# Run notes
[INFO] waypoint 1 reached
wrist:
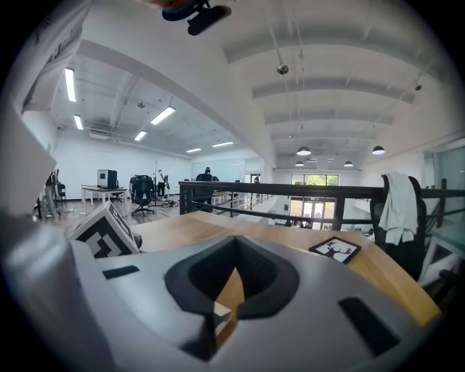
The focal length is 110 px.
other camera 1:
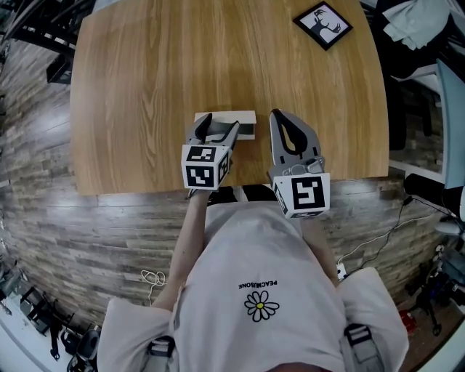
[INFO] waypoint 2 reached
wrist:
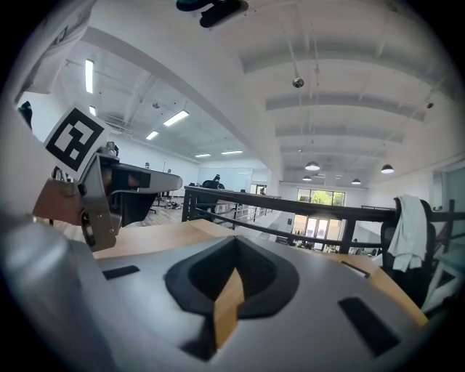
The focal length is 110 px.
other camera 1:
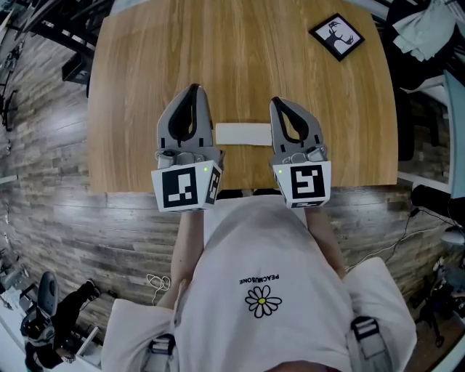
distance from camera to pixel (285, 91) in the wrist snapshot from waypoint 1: 2.4 meters
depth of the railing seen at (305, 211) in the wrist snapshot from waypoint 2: 0.6 meters
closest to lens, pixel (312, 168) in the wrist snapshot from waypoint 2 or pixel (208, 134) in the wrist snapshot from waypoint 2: pixel (312, 168) in the wrist snapshot from waypoint 2
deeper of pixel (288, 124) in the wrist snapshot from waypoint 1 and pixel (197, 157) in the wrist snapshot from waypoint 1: pixel (197, 157) in the wrist snapshot from waypoint 1
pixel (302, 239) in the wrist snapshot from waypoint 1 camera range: 0.4 meters
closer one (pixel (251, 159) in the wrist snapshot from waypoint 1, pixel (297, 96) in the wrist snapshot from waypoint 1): pixel (297, 96) in the wrist snapshot from waypoint 1
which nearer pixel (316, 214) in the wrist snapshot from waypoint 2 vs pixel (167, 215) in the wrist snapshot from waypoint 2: pixel (316, 214) in the wrist snapshot from waypoint 2
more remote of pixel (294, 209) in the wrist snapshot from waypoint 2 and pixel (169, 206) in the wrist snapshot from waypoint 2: pixel (169, 206) in the wrist snapshot from waypoint 2
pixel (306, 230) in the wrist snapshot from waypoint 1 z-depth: 0.5 meters
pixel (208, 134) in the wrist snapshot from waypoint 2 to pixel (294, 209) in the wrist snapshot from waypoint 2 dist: 5.1 meters
